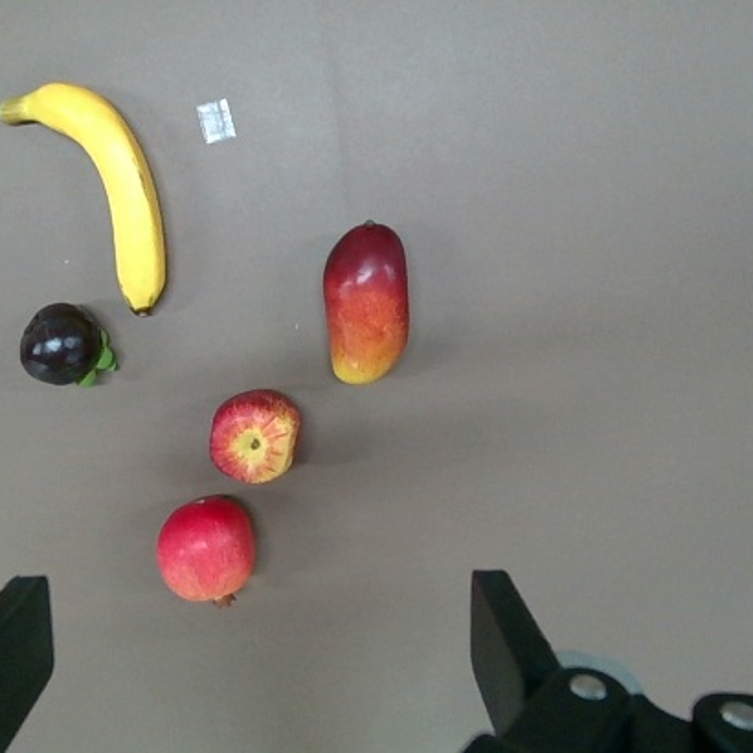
[request] Scanning this image left to right, as in English, would you reach the fruits at column 206, row 550 before or after the centre?
[reply] Before.
[request] After a horizontal flip of this frame, like a selfie preview, where would the small white scrap at column 215, row 120 appear: right or left?
[reply] Right.
[request] From the middle of the image, which direction, left or right, should a sideways sweep go so that it reaches the border having never met the fruits at column 206, row 550?
[reply] Right.
